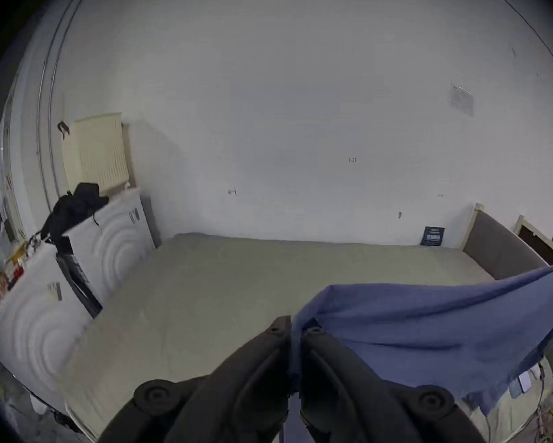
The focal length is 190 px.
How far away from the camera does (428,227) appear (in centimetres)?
98.3

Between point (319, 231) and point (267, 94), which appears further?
point (319, 231)

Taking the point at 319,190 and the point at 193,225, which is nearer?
the point at 319,190

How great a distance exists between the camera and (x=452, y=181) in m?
0.835

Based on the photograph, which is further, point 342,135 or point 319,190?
point 319,190

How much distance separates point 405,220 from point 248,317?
3.350ft

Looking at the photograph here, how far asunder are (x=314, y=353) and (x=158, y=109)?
1.322m

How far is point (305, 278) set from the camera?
0.793m

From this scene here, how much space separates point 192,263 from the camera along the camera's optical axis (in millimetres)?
890

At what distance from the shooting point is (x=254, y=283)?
2.526 feet

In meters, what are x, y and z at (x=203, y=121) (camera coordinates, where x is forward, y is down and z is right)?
(0.917, -0.537, -0.400)

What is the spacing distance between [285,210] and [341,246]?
369 millimetres

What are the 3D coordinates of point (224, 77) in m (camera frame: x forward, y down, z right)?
(0.804, -0.736, -0.282)

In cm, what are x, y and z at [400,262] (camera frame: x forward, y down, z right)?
(85.9, 20.6, 64.8)

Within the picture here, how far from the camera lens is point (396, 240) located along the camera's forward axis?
1057mm

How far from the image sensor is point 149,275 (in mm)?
788

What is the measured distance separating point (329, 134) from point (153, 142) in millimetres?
1021

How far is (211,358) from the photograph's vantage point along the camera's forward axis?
0.462 meters

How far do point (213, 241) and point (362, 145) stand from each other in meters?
0.966

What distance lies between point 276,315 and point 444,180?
118.2 cm

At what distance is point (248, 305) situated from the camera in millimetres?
656
